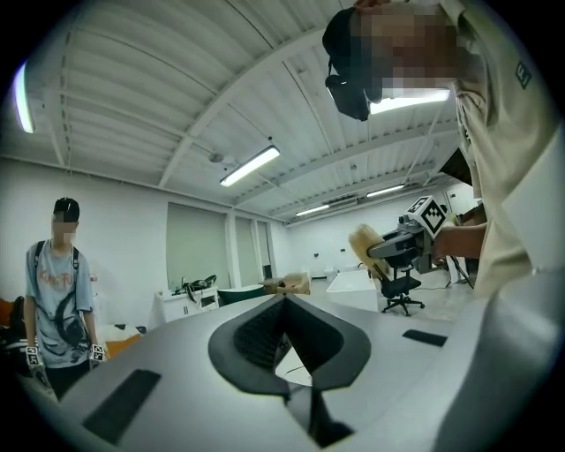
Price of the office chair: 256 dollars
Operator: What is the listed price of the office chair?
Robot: The office chair is listed at 256 dollars.
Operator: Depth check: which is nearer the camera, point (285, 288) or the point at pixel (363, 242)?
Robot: the point at pixel (363, 242)
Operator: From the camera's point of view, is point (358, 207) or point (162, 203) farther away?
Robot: point (358, 207)
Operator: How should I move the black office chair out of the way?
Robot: Hold it by the backrest and roll it slowly across the floor on its wheels.
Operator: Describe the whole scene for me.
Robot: This is a bright indoor room with white walls and long lights on a white, beamed ceiling. One person stands on the left in a printed T-shirt, and another in a beige top leans in close on the right. A black office chair and some white furniture are further back.
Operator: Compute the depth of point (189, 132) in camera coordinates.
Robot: approx. 1.24 metres
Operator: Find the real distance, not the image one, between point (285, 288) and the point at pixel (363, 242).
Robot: approx. 3.23 metres
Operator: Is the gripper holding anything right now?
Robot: No, it looks empty.
